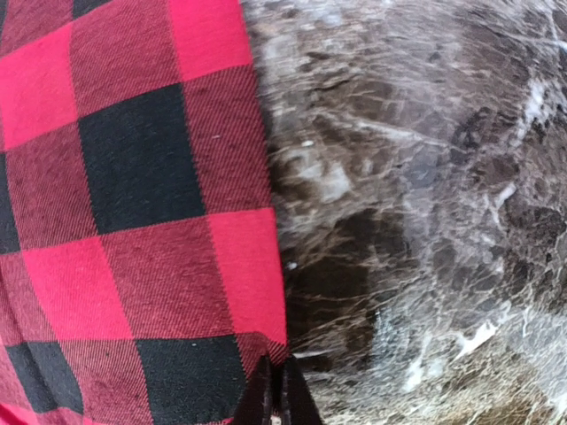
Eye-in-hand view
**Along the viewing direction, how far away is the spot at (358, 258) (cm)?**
~9 cm

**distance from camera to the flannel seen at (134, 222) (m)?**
~0.09 m

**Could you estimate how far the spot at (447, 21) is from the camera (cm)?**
~7 cm

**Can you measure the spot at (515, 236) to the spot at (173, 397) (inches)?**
~5 in

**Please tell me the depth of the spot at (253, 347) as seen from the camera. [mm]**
~91 mm

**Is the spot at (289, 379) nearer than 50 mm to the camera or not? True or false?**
false

